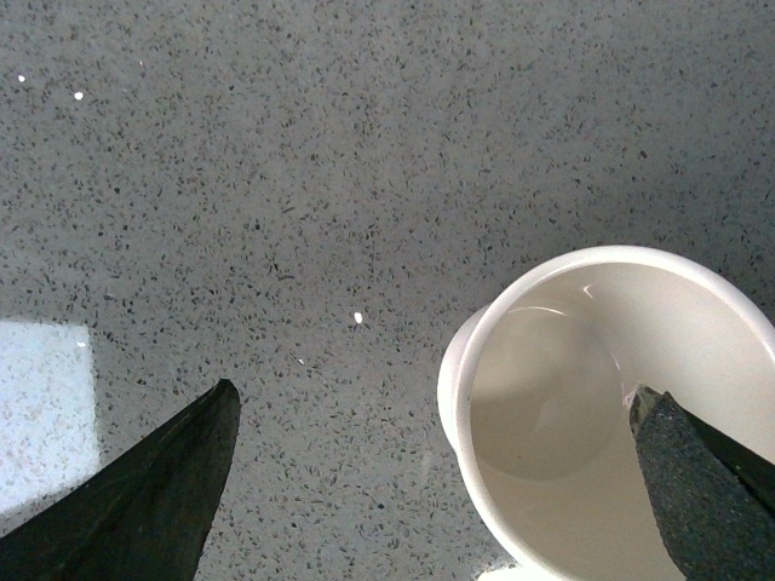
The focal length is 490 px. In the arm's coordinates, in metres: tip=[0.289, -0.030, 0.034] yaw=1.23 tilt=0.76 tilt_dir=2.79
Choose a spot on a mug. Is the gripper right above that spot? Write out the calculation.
Mug: at (601, 321)
Spot straight below the gripper: (399, 407)
Gap right in the picture ≈ 0.082 m
Gap up in the picture ≈ 0.037 m
Picture right, in the arm's axes = (cos(yaw), sin(yaw)) = (cos(1.23), sin(1.23)) = (0.334, 0.942)
Picture up, in the arm's axes = (-sin(yaw), cos(yaw)) = (-0.942, 0.334)
Move = gap right · picture right + gap up · picture up = 0.082 · (0.334, 0.942) + 0.037 · (-0.942, 0.334) = (-0.007, 0.090) m
New position = tip + move = (0.289, -0.030) + (-0.007, 0.090) = (0.282, 0.060) m
Distance to move = √((-0.007)² + 0.090²) = 0.090 m
Lined up (within 0.02 m)? 0.090 ≥ 0.02, so no
